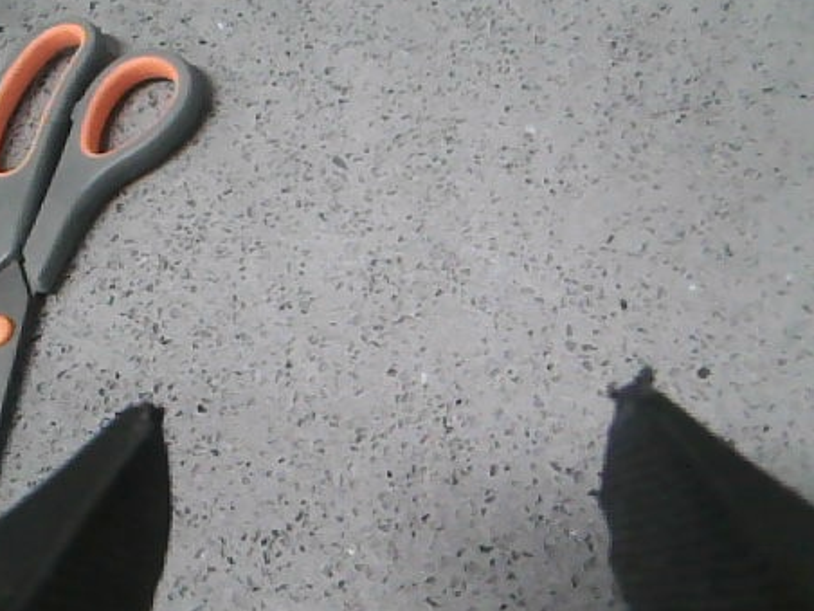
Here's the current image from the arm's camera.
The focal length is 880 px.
To bring the tool in line with the scissors, nudge it left.
The axial distance from the jaws to the scissors is 17.5 cm.
